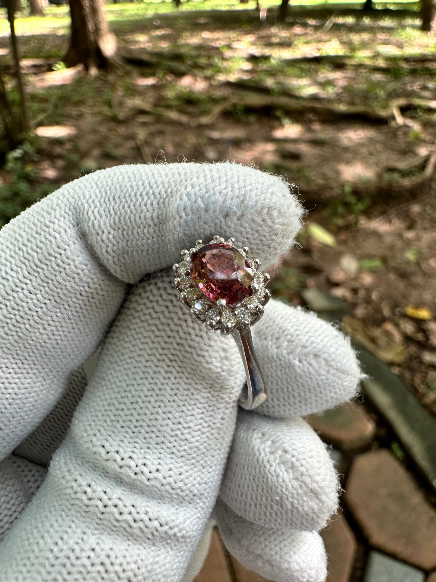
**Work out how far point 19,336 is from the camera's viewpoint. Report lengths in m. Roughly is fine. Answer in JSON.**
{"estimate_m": 0.09}

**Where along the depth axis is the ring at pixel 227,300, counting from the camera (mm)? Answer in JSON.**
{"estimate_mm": 88}

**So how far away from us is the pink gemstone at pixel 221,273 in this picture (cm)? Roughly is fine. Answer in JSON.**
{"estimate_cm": 9}

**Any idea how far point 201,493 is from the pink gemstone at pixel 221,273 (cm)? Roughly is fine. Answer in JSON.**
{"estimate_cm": 4}

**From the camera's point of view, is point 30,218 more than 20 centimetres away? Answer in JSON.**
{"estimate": false}

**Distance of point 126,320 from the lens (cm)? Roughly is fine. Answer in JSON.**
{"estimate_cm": 10}

